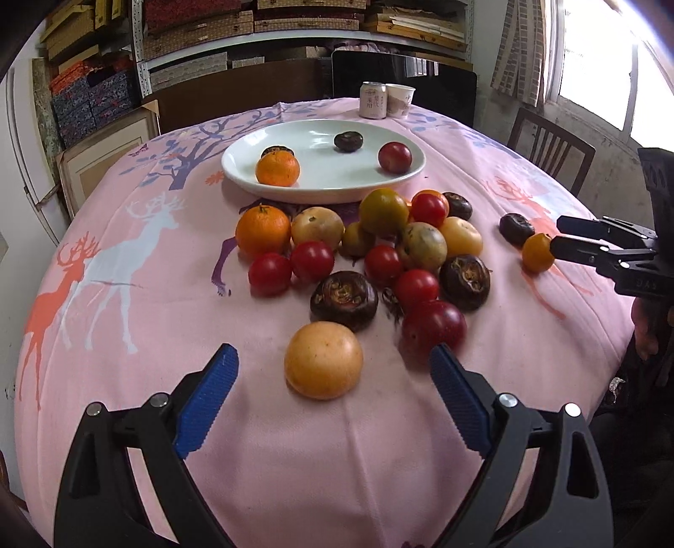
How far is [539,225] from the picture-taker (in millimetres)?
251

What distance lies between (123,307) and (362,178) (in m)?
0.286

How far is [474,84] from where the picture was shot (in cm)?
111.9

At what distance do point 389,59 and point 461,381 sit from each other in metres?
3.083

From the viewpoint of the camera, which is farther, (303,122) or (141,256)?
(303,122)

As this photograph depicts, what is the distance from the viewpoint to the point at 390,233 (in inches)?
7.47

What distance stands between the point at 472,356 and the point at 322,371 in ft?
0.315

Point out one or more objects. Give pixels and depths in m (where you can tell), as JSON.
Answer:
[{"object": "white plate", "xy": [324, 188]}, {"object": "pale orange fruit", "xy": [323, 359], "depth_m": 0.122}]

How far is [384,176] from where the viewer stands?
293mm

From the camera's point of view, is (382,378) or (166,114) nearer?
(382,378)

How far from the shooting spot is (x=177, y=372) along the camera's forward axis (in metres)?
0.136

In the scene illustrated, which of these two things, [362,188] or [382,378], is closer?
[382,378]

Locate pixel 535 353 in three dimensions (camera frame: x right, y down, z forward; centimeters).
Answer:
(14.5, 5.4, 13.8)

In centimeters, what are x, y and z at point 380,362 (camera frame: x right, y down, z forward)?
(2.8, 5.1, 14.9)

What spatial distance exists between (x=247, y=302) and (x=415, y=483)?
0.516 ft

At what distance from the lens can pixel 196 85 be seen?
839 millimetres

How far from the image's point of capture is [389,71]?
2.093 metres

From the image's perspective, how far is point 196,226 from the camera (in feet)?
0.790
